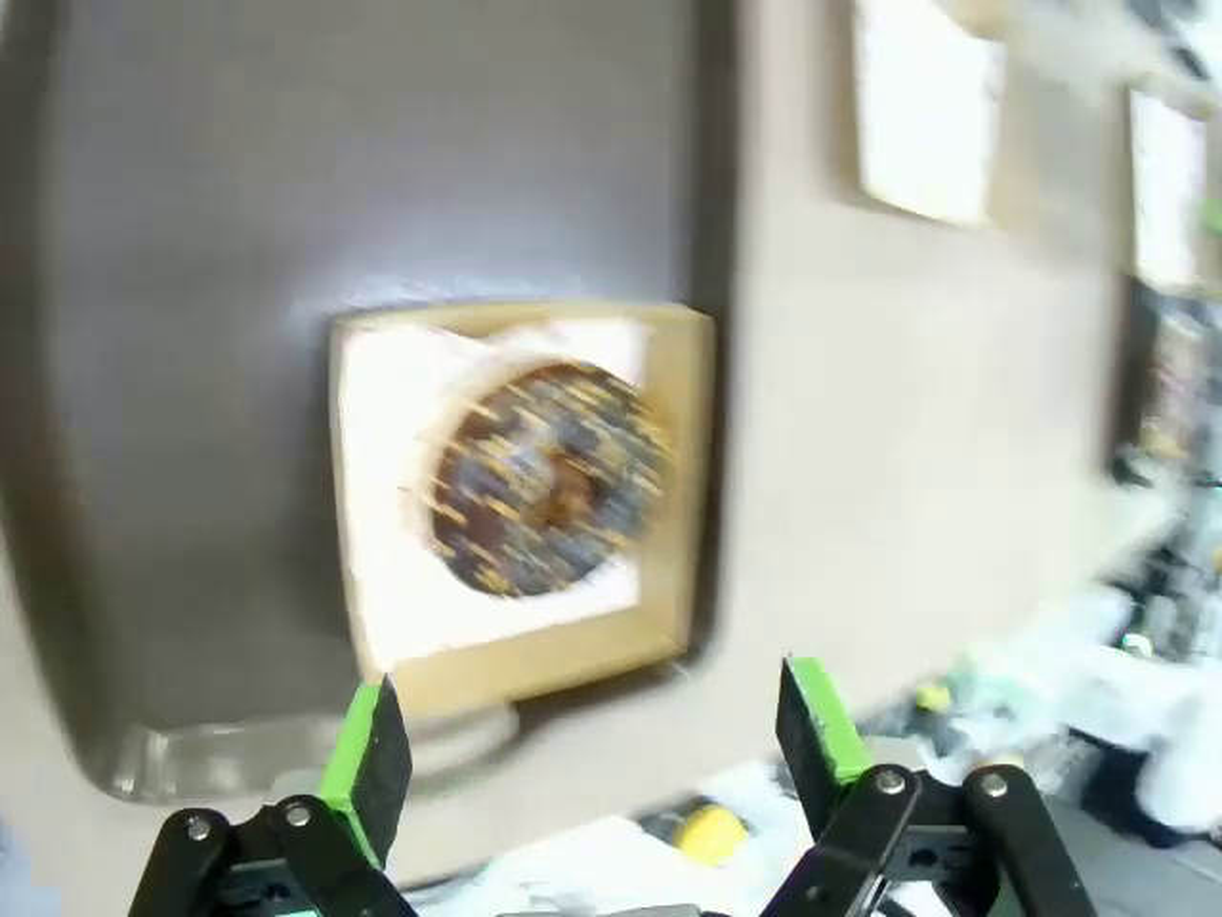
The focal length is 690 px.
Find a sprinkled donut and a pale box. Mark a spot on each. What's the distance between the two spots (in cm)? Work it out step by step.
Sprinkled donut: at (548, 480), depth ≈ 24.1 cm
Pale box: at (927, 106), depth ≈ 33.3 cm
Offset in the image plane ≈ 29.5 cm
Depth offset = 33.3 - 24.1 = 9.2 cm
Total distance = √(offset in the image plane² + depth offset²) = √(29.5² + 9.2²) = 30.9 cm
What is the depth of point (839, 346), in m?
0.34
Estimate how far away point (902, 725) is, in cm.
73.1
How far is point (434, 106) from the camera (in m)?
0.22
